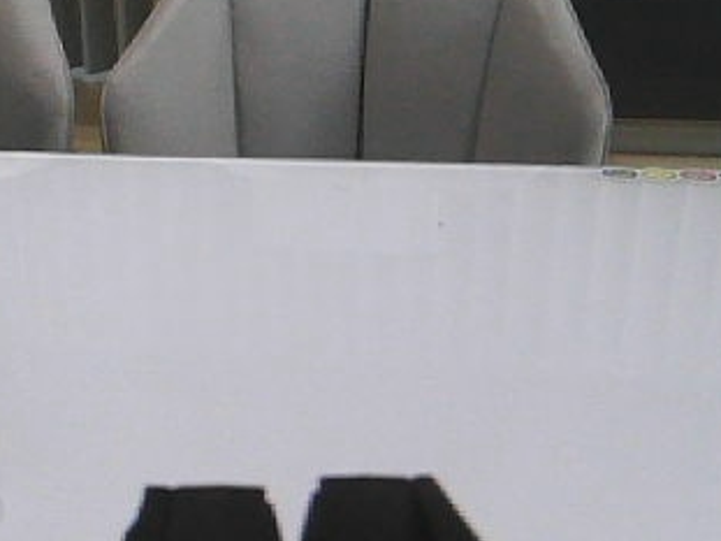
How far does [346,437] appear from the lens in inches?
20.12

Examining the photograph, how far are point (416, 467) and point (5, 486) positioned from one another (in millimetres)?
172

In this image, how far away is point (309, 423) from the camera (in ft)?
1.707

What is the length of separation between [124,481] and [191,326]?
151mm

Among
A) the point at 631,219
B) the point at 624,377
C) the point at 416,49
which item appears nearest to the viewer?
the point at 624,377

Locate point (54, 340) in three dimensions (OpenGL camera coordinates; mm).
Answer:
(-161, -37, -591)

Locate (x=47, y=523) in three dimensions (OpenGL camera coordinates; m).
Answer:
(-0.123, -0.099, -0.441)

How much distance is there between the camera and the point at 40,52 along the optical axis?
108.2 centimetres

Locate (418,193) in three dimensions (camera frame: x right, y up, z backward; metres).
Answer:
(0.041, 0.055, -0.818)

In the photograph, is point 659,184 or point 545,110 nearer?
point 659,184

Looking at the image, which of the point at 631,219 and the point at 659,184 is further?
the point at 659,184

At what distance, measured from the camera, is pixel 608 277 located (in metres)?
0.689

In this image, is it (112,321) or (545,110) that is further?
(545,110)

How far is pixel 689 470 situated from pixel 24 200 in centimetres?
49.7

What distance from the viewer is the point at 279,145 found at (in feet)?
3.830

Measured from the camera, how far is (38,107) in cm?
107.4

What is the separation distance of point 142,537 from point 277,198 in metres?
0.698

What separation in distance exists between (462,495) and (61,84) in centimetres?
73.9

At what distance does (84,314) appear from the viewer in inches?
24.51

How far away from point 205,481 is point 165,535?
1.224 ft

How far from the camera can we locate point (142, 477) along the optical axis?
1.555 ft

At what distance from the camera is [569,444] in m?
0.514

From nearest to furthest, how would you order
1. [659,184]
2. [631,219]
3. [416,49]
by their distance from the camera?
1. [631,219]
2. [659,184]
3. [416,49]
